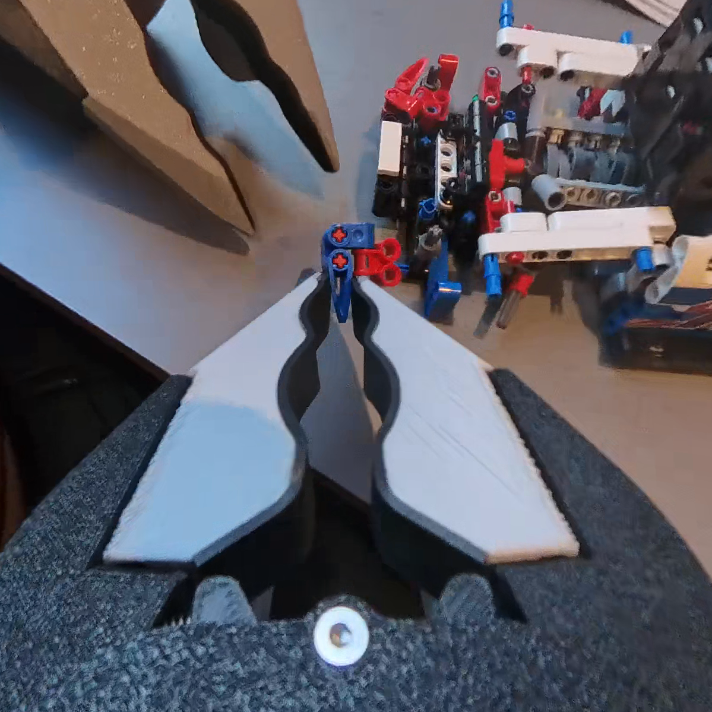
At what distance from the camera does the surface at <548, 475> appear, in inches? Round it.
Roughly 3 in
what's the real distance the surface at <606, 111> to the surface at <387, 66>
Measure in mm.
Roughly 103 mm
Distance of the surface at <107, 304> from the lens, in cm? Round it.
Roughly 18 cm
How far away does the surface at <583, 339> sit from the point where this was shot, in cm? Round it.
Roughly 19 cm
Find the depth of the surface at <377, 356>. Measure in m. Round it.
Roughly 0.10 m
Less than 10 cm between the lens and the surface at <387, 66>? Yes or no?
No
